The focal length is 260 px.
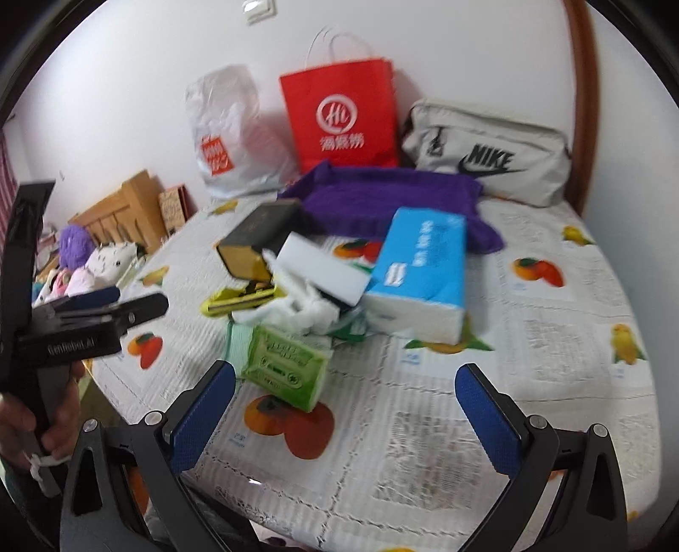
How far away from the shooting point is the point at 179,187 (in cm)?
79.0

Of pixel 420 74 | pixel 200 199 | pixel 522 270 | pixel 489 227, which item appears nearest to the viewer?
pixel 522 270

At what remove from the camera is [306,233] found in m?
0.395

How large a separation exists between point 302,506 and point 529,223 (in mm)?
495

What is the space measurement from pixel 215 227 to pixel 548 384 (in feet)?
1.975

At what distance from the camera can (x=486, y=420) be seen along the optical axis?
0.247 ft

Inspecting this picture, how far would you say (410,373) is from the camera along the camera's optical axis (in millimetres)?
218

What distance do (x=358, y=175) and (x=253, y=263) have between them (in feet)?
1.051

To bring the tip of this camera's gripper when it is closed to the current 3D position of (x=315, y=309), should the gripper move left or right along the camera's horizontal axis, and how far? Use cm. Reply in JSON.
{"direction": "left", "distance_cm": 2.4}

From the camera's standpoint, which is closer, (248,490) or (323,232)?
(248,490)

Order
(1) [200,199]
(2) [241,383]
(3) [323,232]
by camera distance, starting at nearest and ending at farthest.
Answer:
(2) [241,383] → (3) [323,232] → (1) [200,199]

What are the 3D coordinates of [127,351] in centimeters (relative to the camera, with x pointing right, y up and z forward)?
(-32.0, -9.3, 27.6)

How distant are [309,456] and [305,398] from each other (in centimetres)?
4.9

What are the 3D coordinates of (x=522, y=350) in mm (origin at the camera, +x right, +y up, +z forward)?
(175, -60, 210)

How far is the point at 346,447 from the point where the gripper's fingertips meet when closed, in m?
0.101

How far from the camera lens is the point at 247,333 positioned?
26.0 centimetres

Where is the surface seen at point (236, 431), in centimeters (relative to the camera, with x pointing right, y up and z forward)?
(-9.8, -12.8, 19.5)

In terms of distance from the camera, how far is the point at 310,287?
22.7 cm

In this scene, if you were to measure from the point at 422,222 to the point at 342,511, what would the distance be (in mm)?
292

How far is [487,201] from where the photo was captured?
0.421 metres

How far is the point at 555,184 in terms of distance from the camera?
0.372 meters

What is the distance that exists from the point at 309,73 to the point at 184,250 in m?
0.445

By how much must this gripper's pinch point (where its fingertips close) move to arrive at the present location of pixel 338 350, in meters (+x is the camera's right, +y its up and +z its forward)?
(-0.007, -0.022, 0.117)

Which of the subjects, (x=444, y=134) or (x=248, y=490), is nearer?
(x=248, y=490)

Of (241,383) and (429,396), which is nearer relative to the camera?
(429,396)

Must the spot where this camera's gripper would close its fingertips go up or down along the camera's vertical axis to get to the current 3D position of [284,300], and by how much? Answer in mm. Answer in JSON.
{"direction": "up", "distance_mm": 26}

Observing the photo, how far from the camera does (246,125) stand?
1.478 feet
